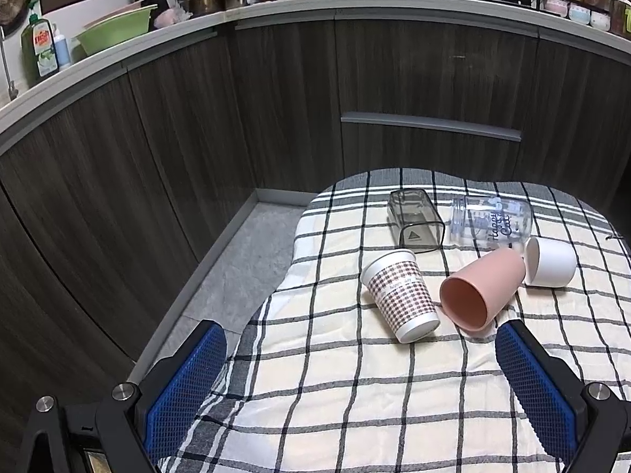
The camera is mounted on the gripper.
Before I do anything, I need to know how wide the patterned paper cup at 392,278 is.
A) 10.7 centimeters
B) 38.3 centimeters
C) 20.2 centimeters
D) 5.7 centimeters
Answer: D) 5.7 centimeters
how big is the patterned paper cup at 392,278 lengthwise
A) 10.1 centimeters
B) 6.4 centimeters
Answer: A) 10.1 centimeters
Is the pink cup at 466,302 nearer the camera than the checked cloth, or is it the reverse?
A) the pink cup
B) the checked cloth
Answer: B) the checked cloth
